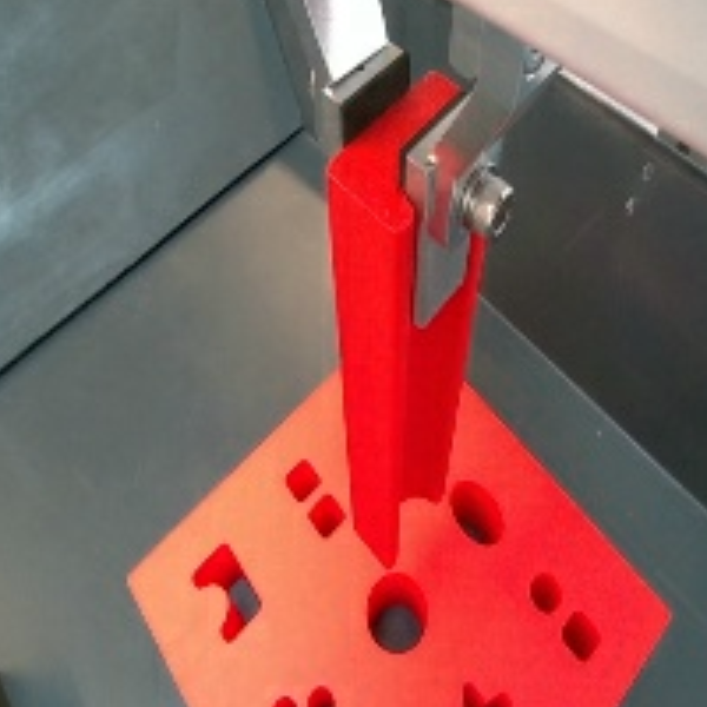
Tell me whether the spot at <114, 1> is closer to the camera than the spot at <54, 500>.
nope
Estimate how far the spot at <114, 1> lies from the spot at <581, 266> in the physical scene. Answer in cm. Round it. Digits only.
41
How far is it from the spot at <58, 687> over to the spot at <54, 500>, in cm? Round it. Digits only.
10
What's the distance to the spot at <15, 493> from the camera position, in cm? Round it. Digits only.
41
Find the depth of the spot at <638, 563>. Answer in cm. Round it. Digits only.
37
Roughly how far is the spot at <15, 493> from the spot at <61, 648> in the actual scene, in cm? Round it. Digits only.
10
